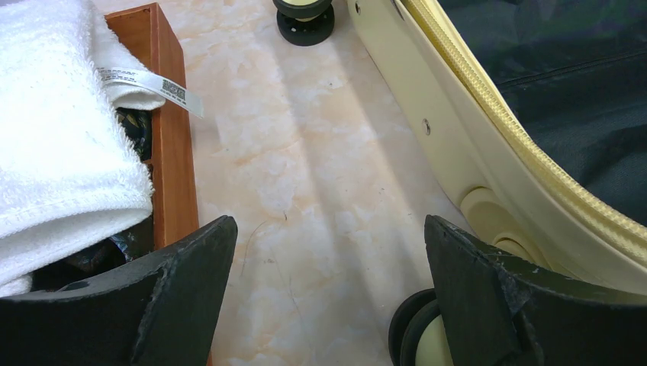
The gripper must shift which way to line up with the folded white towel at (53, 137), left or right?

Left

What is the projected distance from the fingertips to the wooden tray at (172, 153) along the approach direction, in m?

Around 0.071 metres

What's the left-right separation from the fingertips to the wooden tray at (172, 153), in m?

Left by 0.102 metres

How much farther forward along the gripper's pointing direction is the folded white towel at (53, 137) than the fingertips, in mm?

Around 23 millimetres

